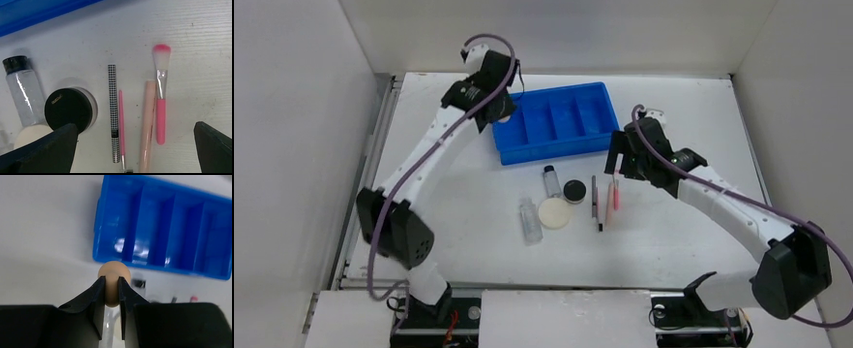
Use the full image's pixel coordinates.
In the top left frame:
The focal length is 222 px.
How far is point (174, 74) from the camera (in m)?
0.269
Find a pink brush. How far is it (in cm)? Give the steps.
Pixel: (160, 102)
Opposite edges: (161, 44), (161, 145)
Apparent span = 145 - 44 = 101 px
Physical span ≈ 12.4 cm
Distance = focal length · physical span / apparent span = 222 · 12.4 / 101 = 27.3 cm
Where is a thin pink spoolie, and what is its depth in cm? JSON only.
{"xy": [121, 136], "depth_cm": 28.9}
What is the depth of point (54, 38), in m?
0.292
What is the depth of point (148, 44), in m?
0.270
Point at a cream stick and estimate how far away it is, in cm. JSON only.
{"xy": [146, 130], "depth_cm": 27.9}
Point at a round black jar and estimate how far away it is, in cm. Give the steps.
Pixel: (69, 109)
Opposite edges: (45, 110), (97, 110)
Apparent span = 97 - 45 = 52 px
Physical span ≈ 6.6 cm
Distance = focal length · physical span / apparent span = 222 · 6.6 / 52 = 28.2 cm
